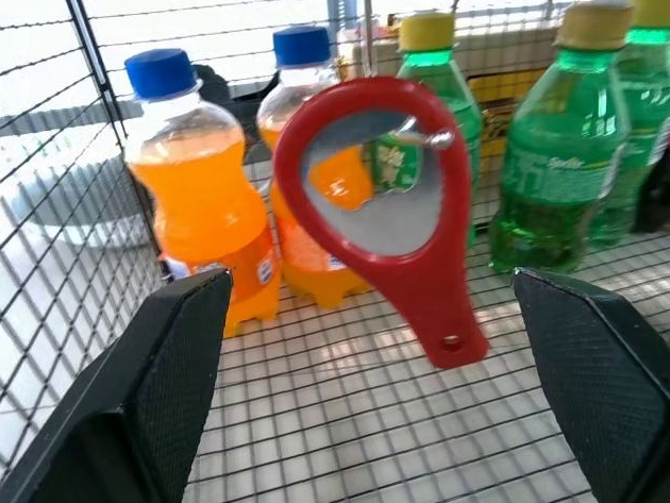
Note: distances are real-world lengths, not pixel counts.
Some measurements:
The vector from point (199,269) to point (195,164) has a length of 6 cm.
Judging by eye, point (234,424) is 21 cm from the camera.
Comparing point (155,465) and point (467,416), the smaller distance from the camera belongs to point (155,465).
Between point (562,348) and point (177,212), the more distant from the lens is point (177,212).
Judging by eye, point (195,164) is 20 cm from the camera.
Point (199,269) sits 23 cm from the camera.
